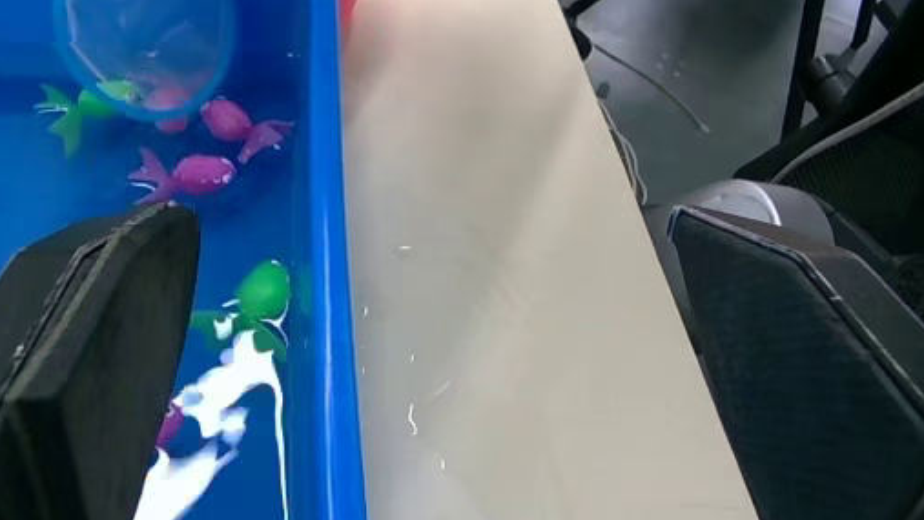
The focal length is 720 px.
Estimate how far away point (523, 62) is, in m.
0.390
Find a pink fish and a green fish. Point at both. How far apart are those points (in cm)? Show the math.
Pink fish: pixel (201, 174), depth ≈ 26.6 cm
Green fish: pixel (66, 106), depth ≈ 28.6 cm
Gap across the image ≈ 6.7 cm
Depth gap = 28.6 - 26.6 = 2.0 cm
Straight-line distance = √(gap across the image² + depth gap²) = √(6.7² + 2.0²) = 7.0 cm
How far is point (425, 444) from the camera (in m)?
0.235
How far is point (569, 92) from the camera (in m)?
0.378
